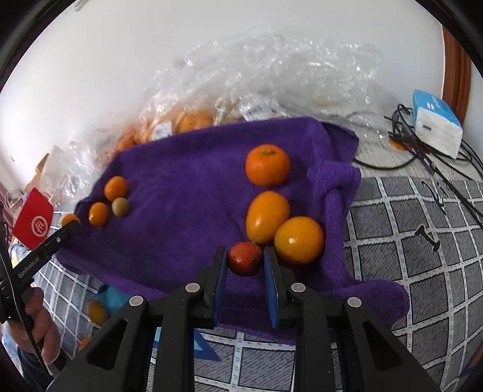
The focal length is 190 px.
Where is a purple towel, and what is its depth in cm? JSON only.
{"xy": [190, 194], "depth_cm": 20.3}
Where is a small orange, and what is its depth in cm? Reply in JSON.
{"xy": [267, 165], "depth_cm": 16.0}
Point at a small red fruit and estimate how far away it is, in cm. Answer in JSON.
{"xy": [245, 255], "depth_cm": 10.8}
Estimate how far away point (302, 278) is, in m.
0.12
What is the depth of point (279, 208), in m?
0.13
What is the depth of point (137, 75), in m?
0.30
